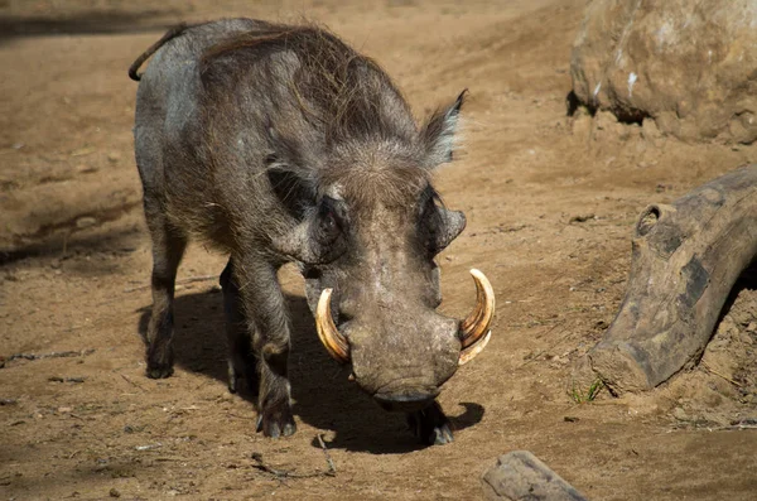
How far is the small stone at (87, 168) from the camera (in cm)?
1798.4
